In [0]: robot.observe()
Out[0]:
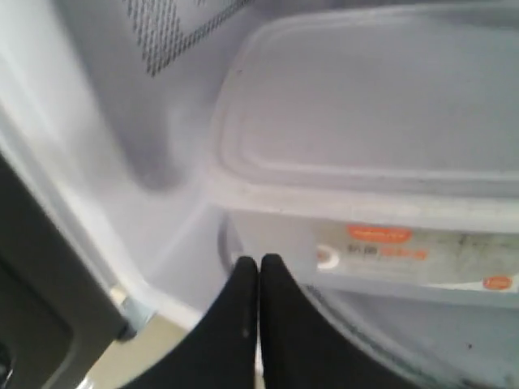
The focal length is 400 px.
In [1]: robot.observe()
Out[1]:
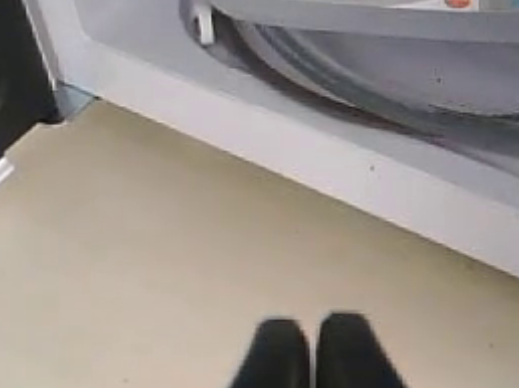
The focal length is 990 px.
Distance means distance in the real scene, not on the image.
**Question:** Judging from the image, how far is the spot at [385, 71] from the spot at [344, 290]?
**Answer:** 8 cm.

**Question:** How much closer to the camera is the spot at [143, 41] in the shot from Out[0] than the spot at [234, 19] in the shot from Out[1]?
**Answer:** 19 cm.

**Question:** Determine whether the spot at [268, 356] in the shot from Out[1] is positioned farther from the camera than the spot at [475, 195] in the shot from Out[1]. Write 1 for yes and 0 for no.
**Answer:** 0

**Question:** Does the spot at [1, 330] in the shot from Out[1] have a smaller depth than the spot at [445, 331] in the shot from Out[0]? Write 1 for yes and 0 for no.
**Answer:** 0

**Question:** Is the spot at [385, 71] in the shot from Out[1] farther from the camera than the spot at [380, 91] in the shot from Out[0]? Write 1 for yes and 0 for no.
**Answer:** 1

